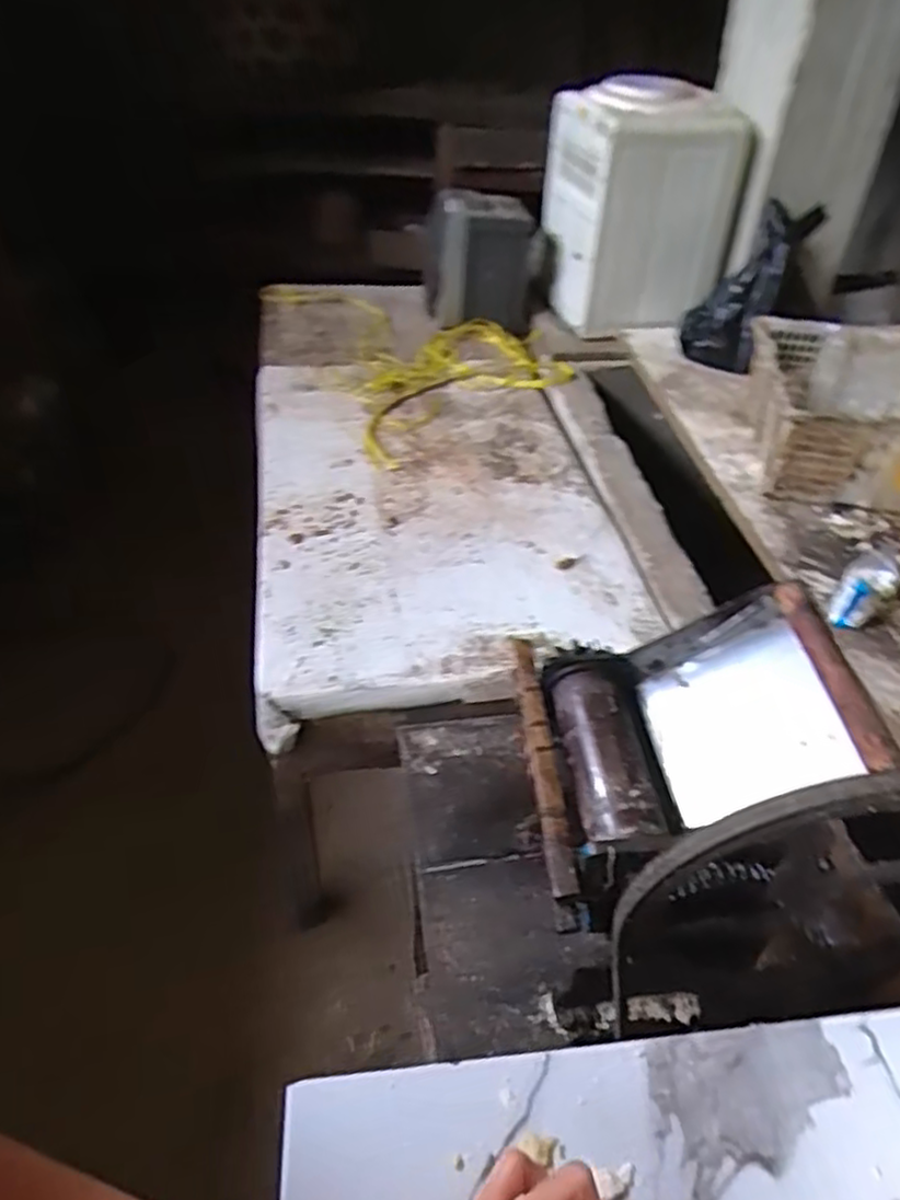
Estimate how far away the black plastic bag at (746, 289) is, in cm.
149.4
